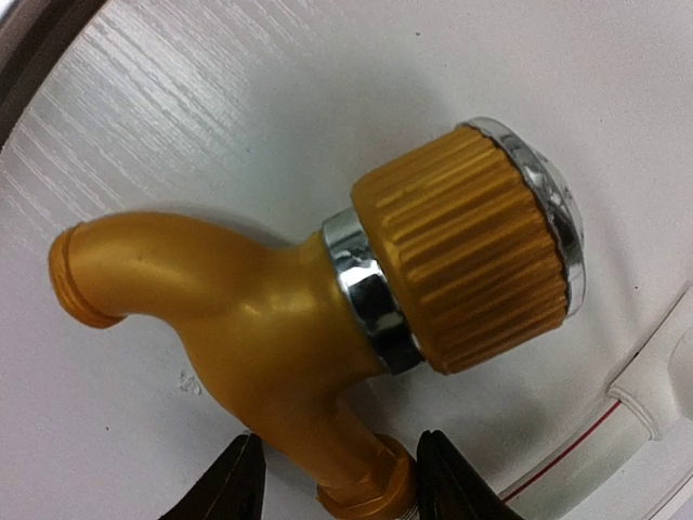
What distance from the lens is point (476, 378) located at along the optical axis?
10.1 cm

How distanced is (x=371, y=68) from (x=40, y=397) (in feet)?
0.387

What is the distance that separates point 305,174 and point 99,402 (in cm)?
7.9

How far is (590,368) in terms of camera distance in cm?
11.4

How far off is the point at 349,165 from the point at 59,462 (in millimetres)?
126

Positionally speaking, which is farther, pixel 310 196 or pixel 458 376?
pixel 458 376

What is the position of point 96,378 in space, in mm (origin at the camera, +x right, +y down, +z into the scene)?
(-61, 30, 78)

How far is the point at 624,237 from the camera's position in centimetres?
9.6

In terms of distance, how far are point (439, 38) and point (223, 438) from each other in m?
0.111

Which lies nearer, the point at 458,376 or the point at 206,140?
the point at 206,140

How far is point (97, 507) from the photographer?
0.310ft

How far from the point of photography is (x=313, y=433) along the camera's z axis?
0.066 m

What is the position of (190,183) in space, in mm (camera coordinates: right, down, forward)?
(-29, -15, 68)

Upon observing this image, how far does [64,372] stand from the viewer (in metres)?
0.076

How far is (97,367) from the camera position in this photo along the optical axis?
0.077 m

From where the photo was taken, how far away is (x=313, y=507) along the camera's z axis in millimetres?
109
